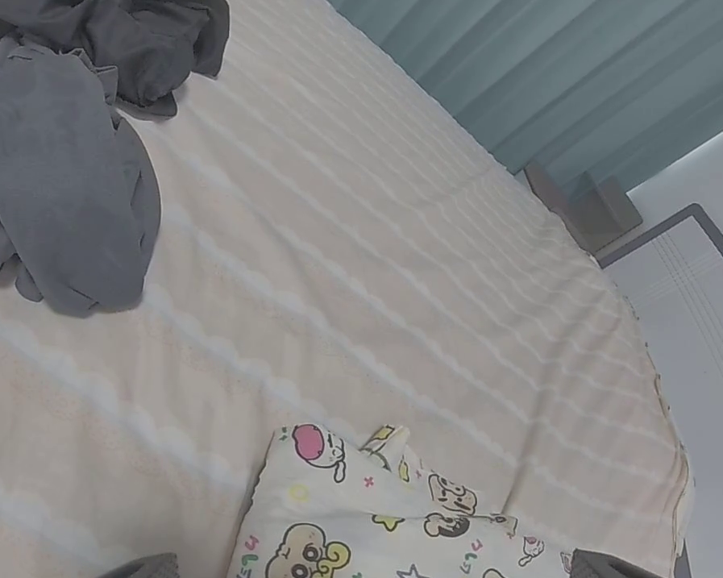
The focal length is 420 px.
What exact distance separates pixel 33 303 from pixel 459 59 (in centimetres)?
151.9

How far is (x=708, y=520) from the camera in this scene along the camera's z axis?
2.221 feet

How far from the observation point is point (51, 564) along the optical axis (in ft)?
0.479

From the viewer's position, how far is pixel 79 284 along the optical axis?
21.7 centimetres

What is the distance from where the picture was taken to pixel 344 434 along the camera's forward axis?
311mm

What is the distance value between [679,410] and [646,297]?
42.0 cm

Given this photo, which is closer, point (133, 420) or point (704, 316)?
point (133, 420)

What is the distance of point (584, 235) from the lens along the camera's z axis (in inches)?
58.49

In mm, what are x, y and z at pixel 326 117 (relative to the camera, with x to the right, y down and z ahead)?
(-53, -256, 610)

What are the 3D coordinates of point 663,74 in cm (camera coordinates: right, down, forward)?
(108.3, -82.4, 125.6)

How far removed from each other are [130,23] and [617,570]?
0.454 m

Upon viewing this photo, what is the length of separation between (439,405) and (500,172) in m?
0.933

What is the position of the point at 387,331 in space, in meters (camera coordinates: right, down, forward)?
(0.026, 0.043, 0.420)

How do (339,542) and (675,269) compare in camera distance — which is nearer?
(339,542)

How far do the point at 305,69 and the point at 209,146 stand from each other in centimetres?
36.0

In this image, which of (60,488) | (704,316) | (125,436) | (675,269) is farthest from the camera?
(675,269)

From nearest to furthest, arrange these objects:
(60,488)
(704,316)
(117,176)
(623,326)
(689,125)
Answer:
(60,488) < (117,176) < (623,326) < (704,316) < (689,125)

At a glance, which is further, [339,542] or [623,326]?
[623,326]

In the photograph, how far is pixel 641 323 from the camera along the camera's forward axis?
1146 millimetres

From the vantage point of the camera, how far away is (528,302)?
0.735 metres

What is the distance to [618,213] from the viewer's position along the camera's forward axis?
1443 millimetres

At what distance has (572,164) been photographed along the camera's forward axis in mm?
1588

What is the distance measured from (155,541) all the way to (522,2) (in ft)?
5.330
